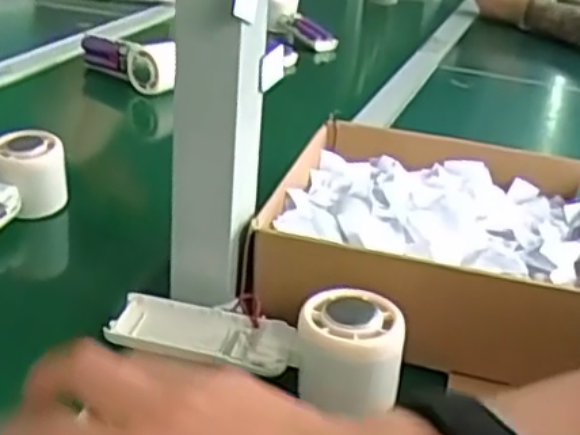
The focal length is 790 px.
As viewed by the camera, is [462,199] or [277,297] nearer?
[277,297]

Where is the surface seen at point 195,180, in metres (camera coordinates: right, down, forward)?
(-0.056, -0.022, 0.469)

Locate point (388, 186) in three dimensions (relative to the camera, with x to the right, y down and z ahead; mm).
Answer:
(70, -23, 577)

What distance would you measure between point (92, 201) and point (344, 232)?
100.5 cm

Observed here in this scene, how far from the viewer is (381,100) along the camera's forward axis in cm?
116.0

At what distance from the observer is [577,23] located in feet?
4.136

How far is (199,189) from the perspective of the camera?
47.2 cm

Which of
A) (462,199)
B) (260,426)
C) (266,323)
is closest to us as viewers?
(260,426)

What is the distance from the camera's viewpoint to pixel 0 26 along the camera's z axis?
1.369 m

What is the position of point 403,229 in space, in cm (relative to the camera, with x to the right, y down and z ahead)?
(6.9, 0.7, 49.5)

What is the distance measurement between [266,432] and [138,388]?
0.055m

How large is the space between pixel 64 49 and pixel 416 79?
50.3 centimetres

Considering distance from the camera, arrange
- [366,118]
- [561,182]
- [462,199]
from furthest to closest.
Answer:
[366,118] → [561,182] → [462,199]

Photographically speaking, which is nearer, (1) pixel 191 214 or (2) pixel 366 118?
(1) pixel 191 214

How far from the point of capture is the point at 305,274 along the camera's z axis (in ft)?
1.571

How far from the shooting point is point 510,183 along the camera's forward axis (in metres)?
0.619

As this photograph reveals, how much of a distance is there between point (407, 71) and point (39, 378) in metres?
0.923

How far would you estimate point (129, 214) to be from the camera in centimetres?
142.5

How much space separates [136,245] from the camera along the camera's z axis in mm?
1476

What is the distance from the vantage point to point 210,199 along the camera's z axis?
1.555ft

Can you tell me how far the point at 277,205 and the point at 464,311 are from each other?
0.145 m

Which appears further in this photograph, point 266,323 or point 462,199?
point 462,199

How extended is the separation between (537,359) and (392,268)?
0.316 ft
